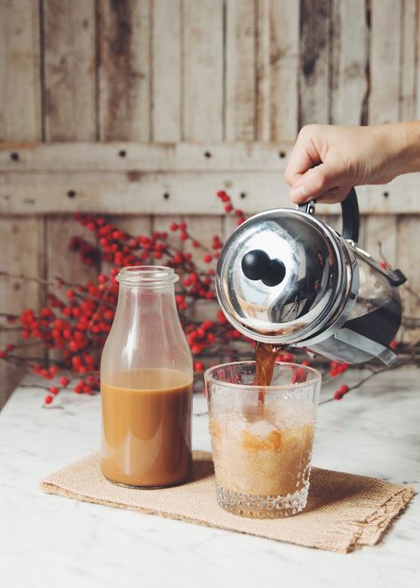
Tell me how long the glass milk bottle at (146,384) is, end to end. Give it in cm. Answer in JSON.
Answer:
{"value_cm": 18.8}
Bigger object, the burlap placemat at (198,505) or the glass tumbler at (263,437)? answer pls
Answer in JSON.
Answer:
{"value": "burlap placemat"}
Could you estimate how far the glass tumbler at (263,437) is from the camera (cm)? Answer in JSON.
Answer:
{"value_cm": 87.7}
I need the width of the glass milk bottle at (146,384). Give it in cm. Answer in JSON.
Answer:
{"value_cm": 7.5}
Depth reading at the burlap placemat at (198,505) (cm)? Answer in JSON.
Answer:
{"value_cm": 90.1}
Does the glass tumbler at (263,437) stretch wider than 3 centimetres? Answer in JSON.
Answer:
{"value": true}
